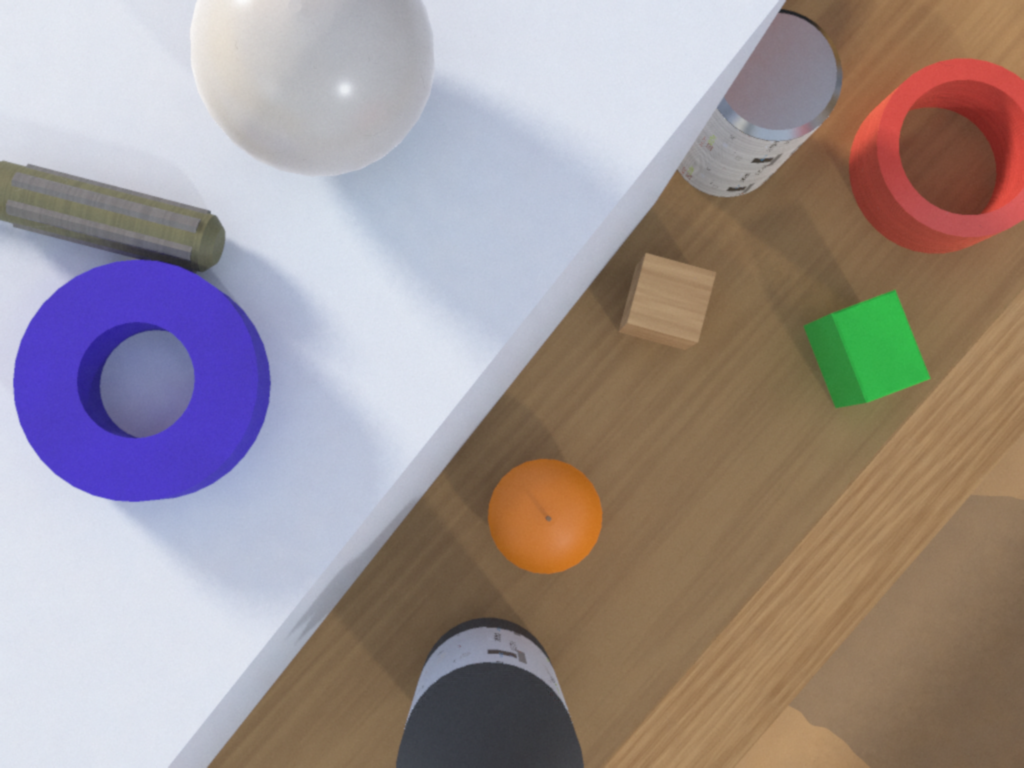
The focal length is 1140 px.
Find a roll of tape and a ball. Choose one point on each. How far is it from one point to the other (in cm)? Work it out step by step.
Roll of tape: pixel (79, 359), depth ≈ 31.1 cm
Ball: pixel (313, 77), depth ≈ 27.7 cm
Difference in the image plane ≈ 9.8 cm
Depth difference = 31.1 - 27.7 = 3.4 cm
Distance = √(difference in the image plane² + depth difference²) = √(9.8² + 3.4²) = 10.4 cm
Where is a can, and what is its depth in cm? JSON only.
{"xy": [767, 108], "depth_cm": 54.6}
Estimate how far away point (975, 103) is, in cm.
65.4
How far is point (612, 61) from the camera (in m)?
0.341
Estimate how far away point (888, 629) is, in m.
1.421
